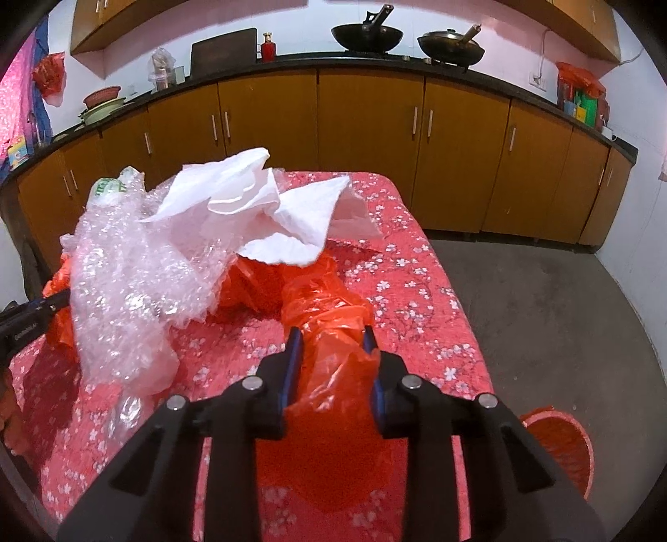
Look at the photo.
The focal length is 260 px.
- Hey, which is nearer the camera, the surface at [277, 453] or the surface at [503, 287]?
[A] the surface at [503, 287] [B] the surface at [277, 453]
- [B]
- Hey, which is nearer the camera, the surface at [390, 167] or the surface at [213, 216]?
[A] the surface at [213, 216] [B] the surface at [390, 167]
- [A]
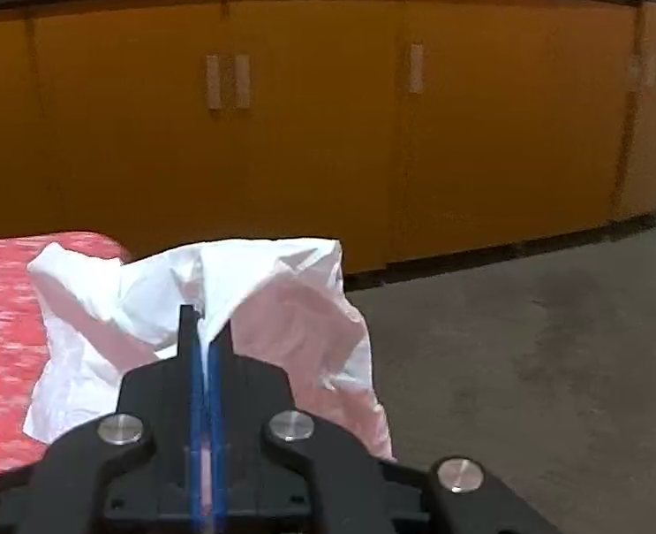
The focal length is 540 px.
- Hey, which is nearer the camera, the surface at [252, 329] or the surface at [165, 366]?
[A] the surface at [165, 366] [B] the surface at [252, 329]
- [A]
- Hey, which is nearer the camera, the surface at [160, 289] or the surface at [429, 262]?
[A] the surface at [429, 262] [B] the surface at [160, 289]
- [B]
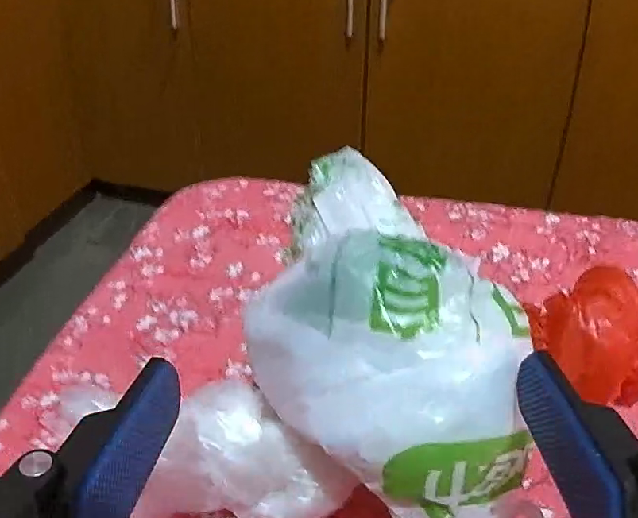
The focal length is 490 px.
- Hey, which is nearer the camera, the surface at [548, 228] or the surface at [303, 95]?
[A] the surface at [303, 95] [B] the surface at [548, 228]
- [B]
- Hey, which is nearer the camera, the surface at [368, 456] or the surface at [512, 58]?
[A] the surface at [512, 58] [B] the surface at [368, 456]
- [B]
